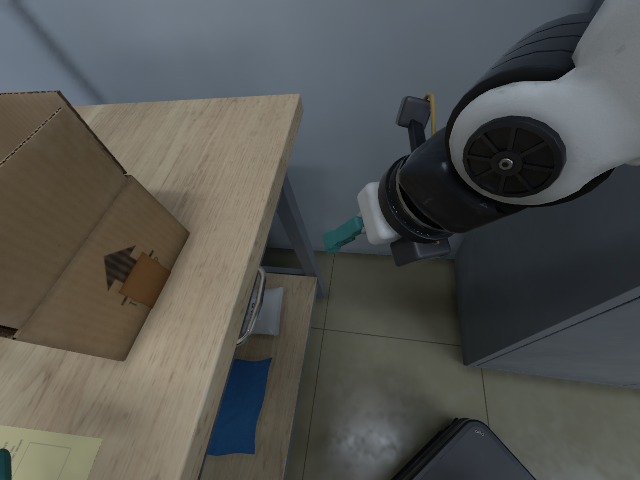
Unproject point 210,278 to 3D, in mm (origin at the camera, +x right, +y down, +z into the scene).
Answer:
(-134, 47, 342)

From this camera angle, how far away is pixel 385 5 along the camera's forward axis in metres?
0.512

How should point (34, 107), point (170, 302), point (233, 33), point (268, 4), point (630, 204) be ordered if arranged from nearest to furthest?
point (34, 107) < point (170, 302) < point (630, 204) < point (268, 4) < point (233, 33)

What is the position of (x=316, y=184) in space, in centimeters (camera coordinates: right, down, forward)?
(-1.2, -19.2, 96.3)

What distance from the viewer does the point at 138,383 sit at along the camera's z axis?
0.289 m

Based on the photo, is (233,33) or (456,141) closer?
(456,141)

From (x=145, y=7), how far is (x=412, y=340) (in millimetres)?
1258

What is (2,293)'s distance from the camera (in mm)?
196

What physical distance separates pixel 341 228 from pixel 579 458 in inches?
47.09

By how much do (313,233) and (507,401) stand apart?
3.081ft

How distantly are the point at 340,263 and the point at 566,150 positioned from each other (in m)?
1.236

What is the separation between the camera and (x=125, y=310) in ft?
0.972

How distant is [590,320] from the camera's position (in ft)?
1.564

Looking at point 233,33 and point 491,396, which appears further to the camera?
point 491,396

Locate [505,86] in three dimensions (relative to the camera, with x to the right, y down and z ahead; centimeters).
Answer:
(7.0, -5.8, 10.5)

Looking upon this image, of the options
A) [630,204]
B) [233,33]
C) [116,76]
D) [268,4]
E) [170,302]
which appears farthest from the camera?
[116,76]

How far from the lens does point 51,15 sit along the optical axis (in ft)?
2.022

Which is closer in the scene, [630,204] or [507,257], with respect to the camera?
[630,204]

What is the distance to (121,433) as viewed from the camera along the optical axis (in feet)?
0.876

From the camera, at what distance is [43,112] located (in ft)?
0.789

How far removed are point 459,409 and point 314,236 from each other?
84.7cm

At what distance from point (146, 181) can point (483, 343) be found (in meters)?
0.967

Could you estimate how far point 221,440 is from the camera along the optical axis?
810 mm
